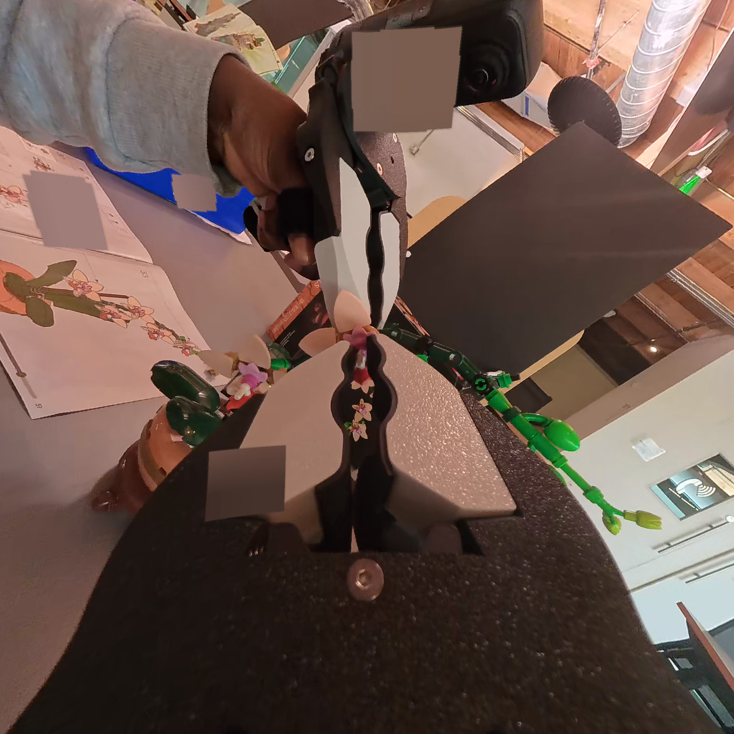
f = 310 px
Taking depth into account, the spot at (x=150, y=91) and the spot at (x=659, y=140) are 334 centimetres apart.
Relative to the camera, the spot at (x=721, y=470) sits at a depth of 343 centimetres.
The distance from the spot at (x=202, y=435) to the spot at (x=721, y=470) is 531 centimetres.
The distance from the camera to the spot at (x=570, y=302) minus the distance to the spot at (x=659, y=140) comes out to -174 centimetres.
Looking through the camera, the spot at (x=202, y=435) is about 15 centimetres away.
